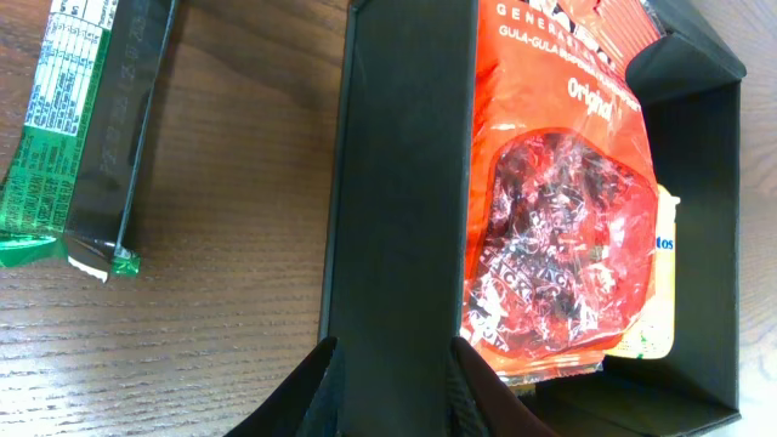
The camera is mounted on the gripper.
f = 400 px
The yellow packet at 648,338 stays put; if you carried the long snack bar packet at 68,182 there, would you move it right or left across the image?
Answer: right
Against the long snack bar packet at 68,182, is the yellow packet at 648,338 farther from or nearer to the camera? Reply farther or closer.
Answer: farther
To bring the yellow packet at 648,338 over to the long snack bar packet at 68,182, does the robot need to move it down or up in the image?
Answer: up
